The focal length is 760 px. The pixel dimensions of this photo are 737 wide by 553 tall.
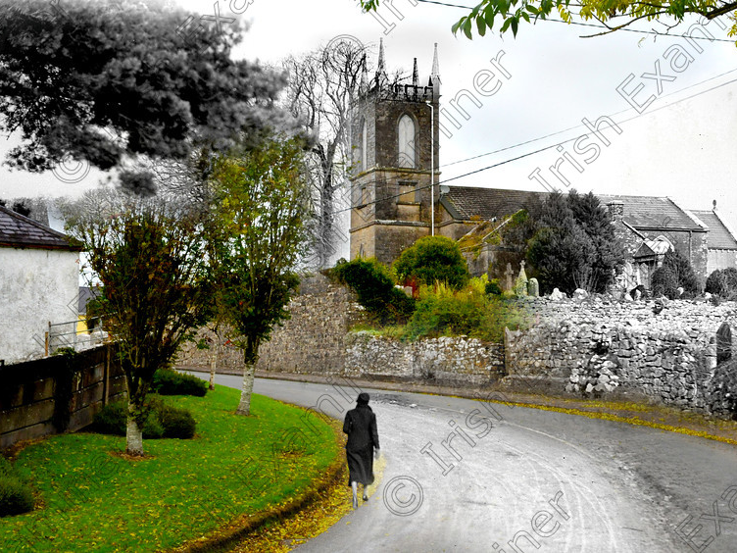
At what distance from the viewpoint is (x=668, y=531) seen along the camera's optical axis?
8.22 meters

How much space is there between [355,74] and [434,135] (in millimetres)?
7736

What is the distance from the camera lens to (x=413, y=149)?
48.0m

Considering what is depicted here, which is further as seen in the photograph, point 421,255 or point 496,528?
point 421,255

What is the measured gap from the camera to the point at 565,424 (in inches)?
656

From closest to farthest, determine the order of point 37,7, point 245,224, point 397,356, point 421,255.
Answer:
1. point 37,7
2. point 245,224
3. point 397,356
4. point 421,255

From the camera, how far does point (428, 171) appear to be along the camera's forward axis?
157 ft

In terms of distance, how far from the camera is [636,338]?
19573 millimetres

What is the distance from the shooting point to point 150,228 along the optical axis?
1073 cm

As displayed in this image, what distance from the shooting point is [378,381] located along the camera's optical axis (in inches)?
1070

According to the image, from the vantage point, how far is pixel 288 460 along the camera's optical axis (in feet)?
39.1

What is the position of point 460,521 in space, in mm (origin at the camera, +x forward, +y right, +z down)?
(8762, 1057, 2819)

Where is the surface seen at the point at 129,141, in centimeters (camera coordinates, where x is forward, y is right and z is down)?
(833, -259, -146)

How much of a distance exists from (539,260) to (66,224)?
24359 millimetres

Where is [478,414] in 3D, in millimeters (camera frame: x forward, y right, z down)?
(18343, 2663, 3324)

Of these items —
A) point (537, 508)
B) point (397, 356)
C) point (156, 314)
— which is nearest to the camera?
point (537, 508)

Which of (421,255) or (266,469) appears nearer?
(266,469)

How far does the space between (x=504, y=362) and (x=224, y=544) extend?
17114mm

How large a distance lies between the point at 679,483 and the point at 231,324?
33.4 feet

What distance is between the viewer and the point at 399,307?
30201 mm

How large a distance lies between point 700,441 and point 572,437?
2.32 metres

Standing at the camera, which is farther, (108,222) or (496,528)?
(108,222)

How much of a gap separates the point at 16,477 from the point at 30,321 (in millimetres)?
9621
